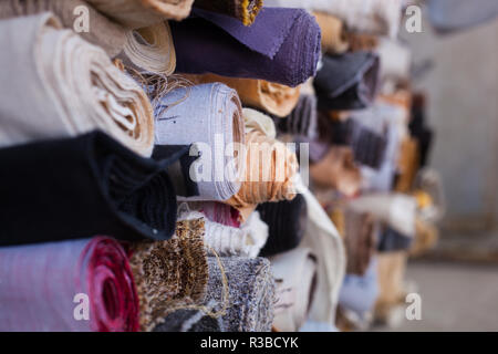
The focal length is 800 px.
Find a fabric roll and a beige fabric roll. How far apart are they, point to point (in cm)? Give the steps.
Fabric roll: at (250, 45), depth ≈ 120.2 cm
Beige fabric roll: at (258, 93), depth ≈ 135.5 cm
Difference across the image ≈ 5.7 cm
Depth difference = 135.5 − 120.2 = 15.3 cm
Distance = √(difference across the image² + depth difference²) = √(5.7² + 15.3²) = 16.3 cm
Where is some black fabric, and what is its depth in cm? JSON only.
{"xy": [346, 81], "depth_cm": 163.6}
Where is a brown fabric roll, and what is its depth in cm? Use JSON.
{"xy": [169, 272], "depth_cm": 118.6}
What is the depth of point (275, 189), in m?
1.316
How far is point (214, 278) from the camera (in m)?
1.225
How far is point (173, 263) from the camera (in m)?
1.187
